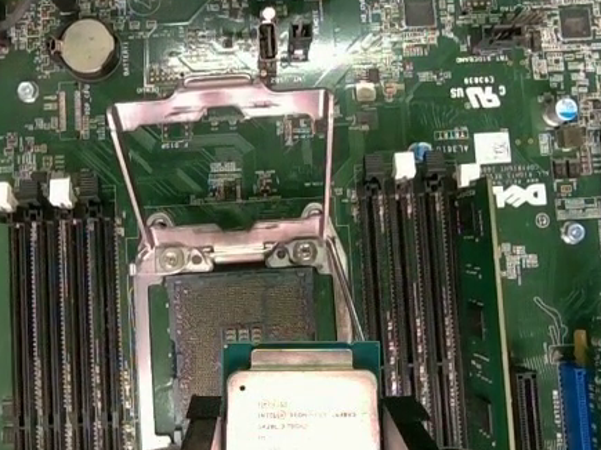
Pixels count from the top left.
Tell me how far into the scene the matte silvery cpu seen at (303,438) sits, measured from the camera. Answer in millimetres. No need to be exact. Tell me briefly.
Looks like 147 mm.
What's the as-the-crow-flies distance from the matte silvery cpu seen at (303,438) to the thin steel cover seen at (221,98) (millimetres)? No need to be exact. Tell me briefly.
Estimated: 114 mm.
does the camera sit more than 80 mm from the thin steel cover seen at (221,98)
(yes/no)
Yes.
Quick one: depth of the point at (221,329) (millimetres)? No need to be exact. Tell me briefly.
Around 190 mm.
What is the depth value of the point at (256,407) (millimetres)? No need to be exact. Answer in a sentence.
That's 146 mm.
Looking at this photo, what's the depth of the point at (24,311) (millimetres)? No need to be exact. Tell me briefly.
About 186 mm.
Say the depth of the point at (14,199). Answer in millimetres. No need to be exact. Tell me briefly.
Approximately 177 mm.
